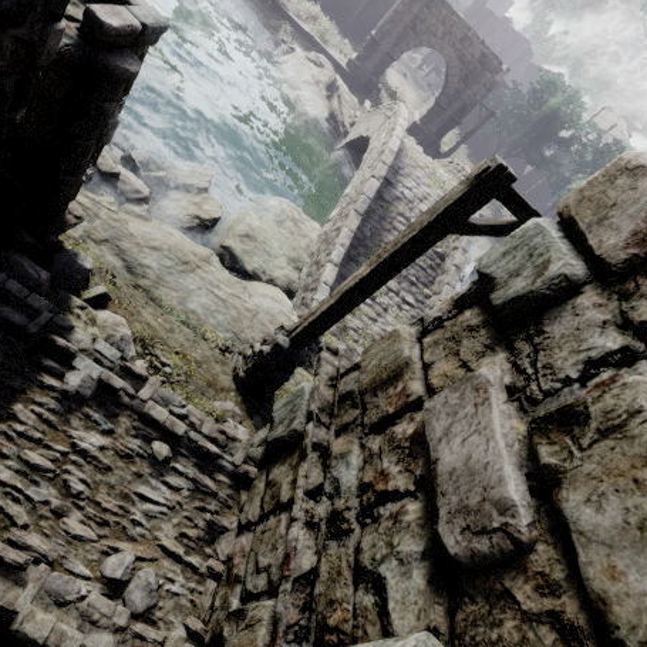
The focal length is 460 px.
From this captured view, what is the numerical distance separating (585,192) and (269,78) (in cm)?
2311

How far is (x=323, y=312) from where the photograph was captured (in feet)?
20.5

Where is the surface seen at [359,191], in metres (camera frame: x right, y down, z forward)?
(1.01, -4.11, 13.96)

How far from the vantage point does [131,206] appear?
29.8ft

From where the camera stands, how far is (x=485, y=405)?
2.65 metres

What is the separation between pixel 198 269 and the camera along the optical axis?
871 centimetres

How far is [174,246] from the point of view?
335 inches

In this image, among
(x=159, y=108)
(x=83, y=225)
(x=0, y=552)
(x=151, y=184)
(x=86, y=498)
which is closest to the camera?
(x=0, y=552)

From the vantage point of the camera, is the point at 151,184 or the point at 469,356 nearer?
the point at 469,356

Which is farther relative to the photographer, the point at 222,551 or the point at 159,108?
the point at 159,108

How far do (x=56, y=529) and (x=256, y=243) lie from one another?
28.0 ft

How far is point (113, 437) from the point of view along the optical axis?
380cm

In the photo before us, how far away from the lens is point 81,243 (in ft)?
23.4

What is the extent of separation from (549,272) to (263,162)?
16911mm

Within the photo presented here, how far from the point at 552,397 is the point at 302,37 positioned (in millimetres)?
29812

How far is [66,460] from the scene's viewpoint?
11.4 ft

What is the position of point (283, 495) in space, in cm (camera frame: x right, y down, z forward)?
(-36, 142, 386)

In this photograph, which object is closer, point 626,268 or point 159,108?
point 626,268

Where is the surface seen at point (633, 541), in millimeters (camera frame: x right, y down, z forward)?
(1076, 758, 1793)

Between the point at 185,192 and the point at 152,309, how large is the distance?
513cm

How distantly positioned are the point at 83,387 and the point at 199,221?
284 inches

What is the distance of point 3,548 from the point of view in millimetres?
2828

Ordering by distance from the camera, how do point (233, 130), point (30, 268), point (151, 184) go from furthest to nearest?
point (233, 130) → point (151, 184) → point (30, 268)
